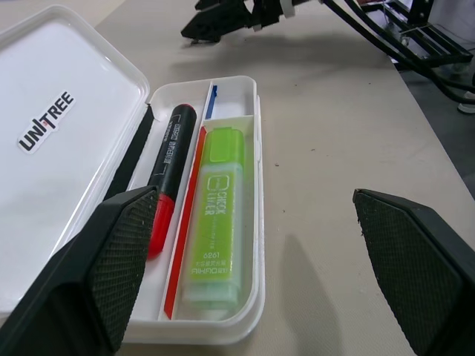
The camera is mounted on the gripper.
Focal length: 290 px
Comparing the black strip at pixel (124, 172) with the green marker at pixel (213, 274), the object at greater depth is the black strip.
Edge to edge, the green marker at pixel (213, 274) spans 2.5 centimeters.
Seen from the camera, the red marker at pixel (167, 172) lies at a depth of 16.3 centimeters.
